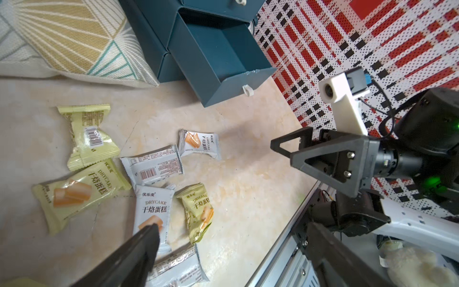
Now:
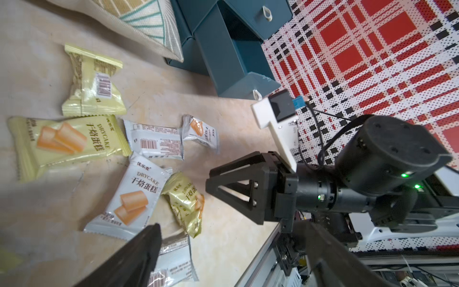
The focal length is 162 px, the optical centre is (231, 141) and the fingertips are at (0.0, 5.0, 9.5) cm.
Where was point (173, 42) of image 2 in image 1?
[143, 73]
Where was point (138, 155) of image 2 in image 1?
[141, 186]
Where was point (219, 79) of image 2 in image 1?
[201, 90]
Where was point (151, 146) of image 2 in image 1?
[150, 174]
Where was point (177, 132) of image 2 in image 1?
[173, 151]
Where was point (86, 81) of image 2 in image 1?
[78, 138]
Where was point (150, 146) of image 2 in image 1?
[149, 175]
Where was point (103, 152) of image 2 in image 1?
[107, 194]
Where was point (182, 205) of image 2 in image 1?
[193, 212]
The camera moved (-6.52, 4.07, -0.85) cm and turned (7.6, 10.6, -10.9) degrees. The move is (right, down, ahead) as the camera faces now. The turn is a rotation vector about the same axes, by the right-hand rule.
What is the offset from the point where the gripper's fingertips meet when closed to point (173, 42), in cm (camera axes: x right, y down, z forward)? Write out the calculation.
In image 1: (143, 73)
Lens distortion: small
Corrected for the turn = (143, 73) rotated by (-7.6, -10.6, 10.9) degrees = (120, 72)
Shift in x = 120 - 173 = -53 px
Pixels from centre = 120 - 231 = -111 px
Depth = (focal length * move right - pixels from centre * move ahead) / shift = (162 * (-6.52) - (-111) * (-0.85)) / (-53) = (-1056.24 - 94.35) / (-53) = -1150.59 / (-53) = 21.7 cm
Right of the camera: about -7.9 cm
Down from the camera: about -12.5 cm
Offset = (right, down, depth) - fingertips = (-7.9, -12.5, 21.7) - (0.0, 5.0, 9.5) = (-7.9, -17.5, 12.2) cm
Would closing now pinch that exact spot? no
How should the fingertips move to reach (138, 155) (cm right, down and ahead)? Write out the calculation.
In image 1: (141, 186)
Lens distortion: small
Corrected for the turn = (141, 186) rotated by (-7.6, -10.6, 10.9) degrees = (80, 194)
Shift in x = 80 - 138 = -58 px
Pixels from centre = 80 - 231 = -151 px
Depth = (focal length * move right - pixels from centre * move ahead) / shift = (162 * (-6.52) - (-151) * (-0.85)) / (-58) = (-1056.24 - 128.35) / (-58) = -1184.59 / (-58) = 20.4 cm
Right of the camera: about -11.8 cm
Down from the camera: about 1.6 cm
Offset = (right, down, depth) - fingertips = (-11.8, 1.6, 20.4) - (0.0, 5.0, 9.5) = (-11.8, -3.4, 10.9) cm
Would closing now pinch that exact spot? no
